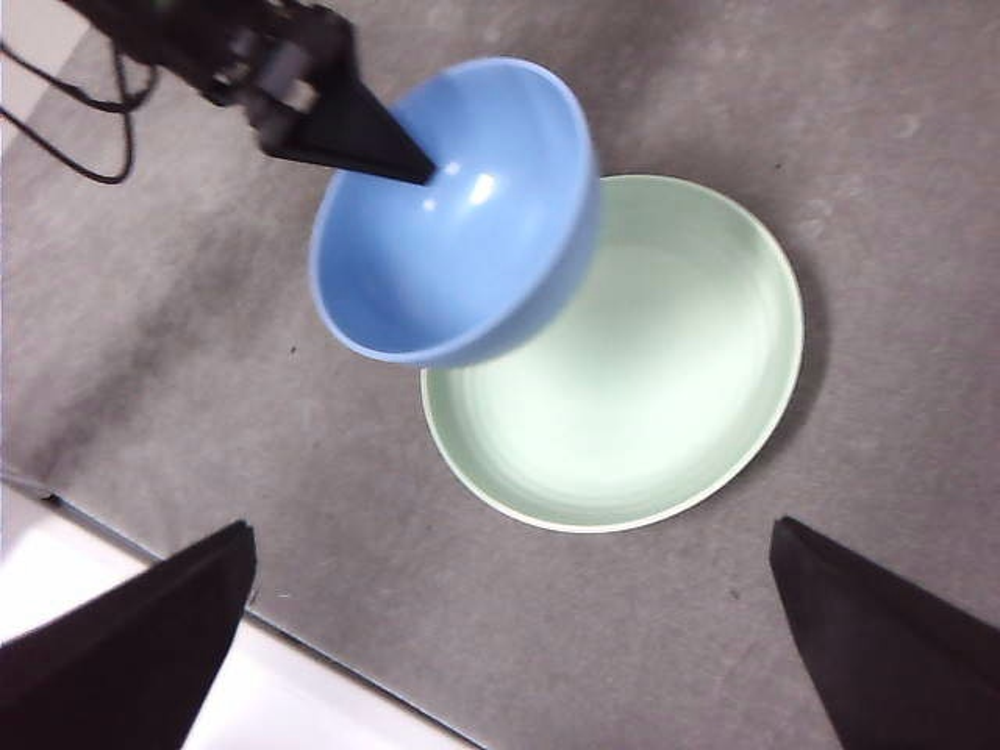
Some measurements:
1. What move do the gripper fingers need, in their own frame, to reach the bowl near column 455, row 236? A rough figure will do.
The move is 28 mm to the left, 10 mm up and 240 mm forward.
